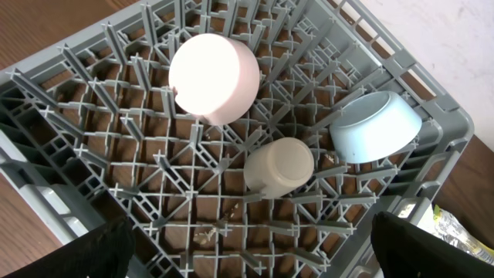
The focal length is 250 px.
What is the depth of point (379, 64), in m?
0.412
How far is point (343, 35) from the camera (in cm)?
42.4
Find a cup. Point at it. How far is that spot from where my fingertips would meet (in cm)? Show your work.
Where the fingertips would meet: pixel (246, 228), depth ≈ 9.5 cm
Cup: pixel (279, 167), depth ≈ 27.4 cm
Forward = object depth − fingertip depth = 27.4 − 9.5 = 17.9 cm
Right of the fingertips ≈ 3.4 cm
Down from the fingertips ≈ -0.3 cm
Straight-line distance = √(forward² + right² + down²) = √(17.9² + 3.4² + (-0.3)²) = 18.2 cm
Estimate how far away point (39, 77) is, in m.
0.334
